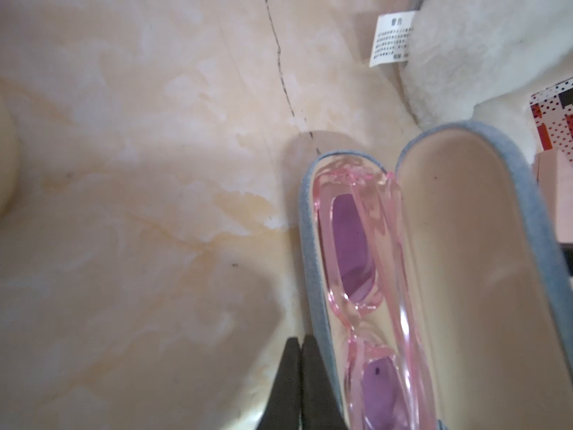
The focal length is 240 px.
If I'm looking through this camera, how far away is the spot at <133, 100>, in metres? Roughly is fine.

0.10

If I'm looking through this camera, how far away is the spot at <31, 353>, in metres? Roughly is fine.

0.08

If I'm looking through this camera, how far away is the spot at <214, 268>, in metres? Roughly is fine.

0.10

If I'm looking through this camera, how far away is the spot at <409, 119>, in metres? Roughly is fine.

0.17

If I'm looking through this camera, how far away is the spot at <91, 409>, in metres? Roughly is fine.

0.08

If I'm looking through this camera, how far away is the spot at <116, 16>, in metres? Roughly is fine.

0.10

